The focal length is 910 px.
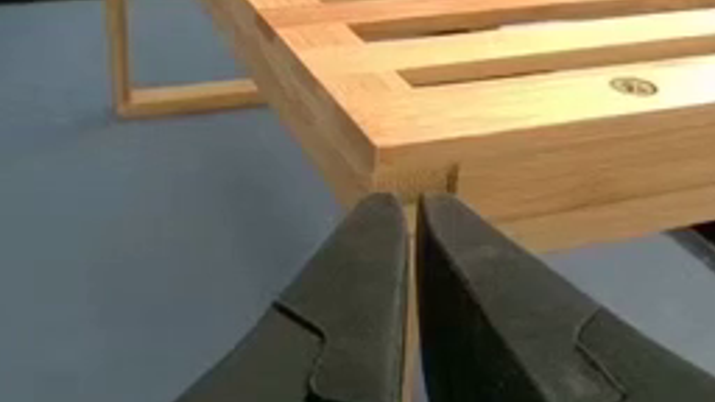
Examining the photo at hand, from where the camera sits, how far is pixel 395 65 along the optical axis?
0.515ft

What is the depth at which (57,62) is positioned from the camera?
24.65 inches

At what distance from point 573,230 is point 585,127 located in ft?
0.067

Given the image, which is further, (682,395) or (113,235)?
(113,235)

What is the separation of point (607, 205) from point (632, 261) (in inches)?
11.50

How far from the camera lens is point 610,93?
154 mm

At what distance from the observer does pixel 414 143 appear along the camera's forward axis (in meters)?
0.136

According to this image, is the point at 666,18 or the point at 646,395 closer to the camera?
the point at 646,395

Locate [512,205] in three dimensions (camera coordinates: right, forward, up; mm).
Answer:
(25, 149, 0)

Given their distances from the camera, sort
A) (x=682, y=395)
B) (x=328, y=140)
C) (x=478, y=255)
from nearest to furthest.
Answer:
(x=682, y=395) → (x=478, y=255) → (x=328, y=140)

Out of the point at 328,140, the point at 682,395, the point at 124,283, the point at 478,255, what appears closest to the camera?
the point at 682,395

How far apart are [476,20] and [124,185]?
0.323m

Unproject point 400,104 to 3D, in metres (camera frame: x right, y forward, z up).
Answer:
(0.007, 0.146, 0.016)

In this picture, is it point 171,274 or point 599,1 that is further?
point 171,274

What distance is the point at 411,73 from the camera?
156mm

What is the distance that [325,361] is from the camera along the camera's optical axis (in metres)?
0.067

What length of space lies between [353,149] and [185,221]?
31.3 centimetres

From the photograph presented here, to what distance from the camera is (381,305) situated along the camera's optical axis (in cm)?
7.6

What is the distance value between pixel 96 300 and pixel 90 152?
14.6 cm

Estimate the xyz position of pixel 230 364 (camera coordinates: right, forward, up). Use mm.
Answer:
(-9, 66, -11)

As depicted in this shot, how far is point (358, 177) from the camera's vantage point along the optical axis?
5.60 inches

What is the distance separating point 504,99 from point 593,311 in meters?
0.079

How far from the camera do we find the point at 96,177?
48.0cm
